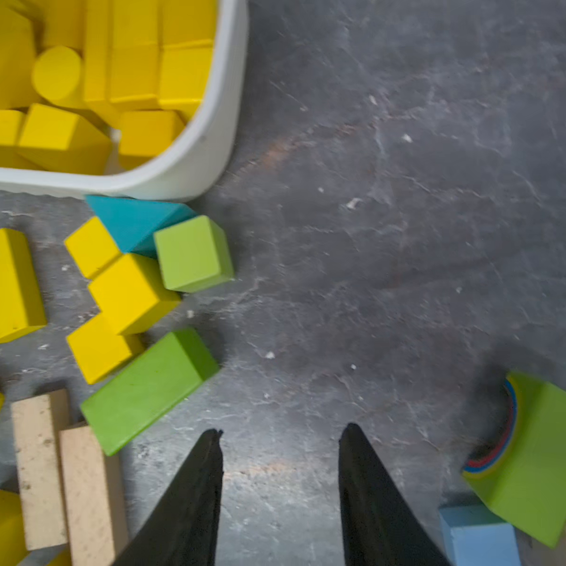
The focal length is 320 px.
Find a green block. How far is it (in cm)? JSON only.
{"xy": [172, 368], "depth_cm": 15.8}
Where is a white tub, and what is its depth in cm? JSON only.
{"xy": [169, 175], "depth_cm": 14.3}
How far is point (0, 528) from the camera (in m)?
0.17
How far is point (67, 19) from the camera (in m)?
0.19
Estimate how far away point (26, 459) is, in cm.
17.9
